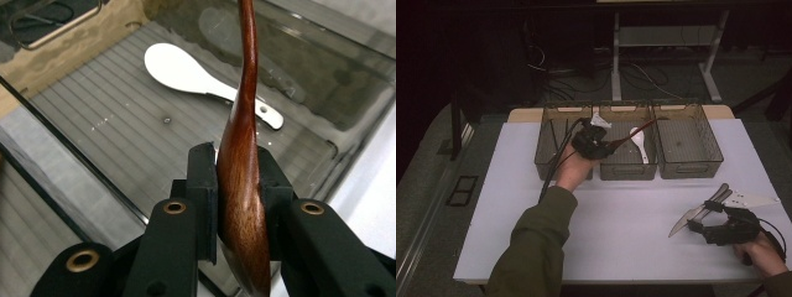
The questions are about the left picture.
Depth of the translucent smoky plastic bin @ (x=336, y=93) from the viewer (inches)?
7.7

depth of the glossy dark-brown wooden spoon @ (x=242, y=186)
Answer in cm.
8.0

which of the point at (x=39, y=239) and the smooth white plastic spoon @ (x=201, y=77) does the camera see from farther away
smooth white plastic spoon @ (x=201, y=77)

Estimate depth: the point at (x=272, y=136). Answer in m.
0.225

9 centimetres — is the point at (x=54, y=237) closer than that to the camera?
nope

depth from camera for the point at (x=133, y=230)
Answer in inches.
7.5

